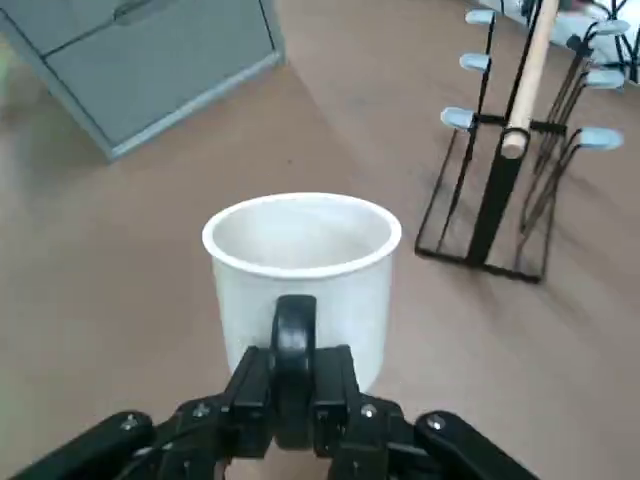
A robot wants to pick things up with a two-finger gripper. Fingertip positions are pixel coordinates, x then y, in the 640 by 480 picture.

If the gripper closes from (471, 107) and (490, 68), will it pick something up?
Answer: Yes

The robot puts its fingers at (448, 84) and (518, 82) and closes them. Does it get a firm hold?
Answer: No

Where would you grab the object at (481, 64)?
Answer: [[447, 82], [498, 90]]

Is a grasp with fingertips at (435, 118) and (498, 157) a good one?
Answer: No

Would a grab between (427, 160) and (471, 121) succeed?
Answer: Yes

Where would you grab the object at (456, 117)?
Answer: [[430, 165], [480, 121]]

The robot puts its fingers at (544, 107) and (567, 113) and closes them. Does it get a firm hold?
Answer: No

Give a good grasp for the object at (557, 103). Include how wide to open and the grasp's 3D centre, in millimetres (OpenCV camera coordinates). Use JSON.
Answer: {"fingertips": [[549, 93], [574, 98]], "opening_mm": 29, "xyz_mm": [312, -194, 502]}

